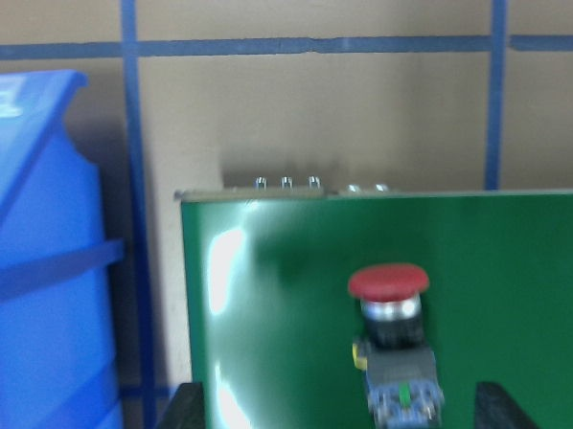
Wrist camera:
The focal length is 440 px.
- Where is the red button @ (393, 282) vertically relative to where my hand is pointing, in the wrist camera image?
1) 2.3 cm down
2) 2.3 cm up
- 2
- Is the red button @ (393, 282) to the gripper's left or to its right?
1) right
2) left
- 1
- Moving forward 17 cm along where it's aimed, does the hand stay short of the red button @ (393, 282)?
1) No
2) Yes
- 1
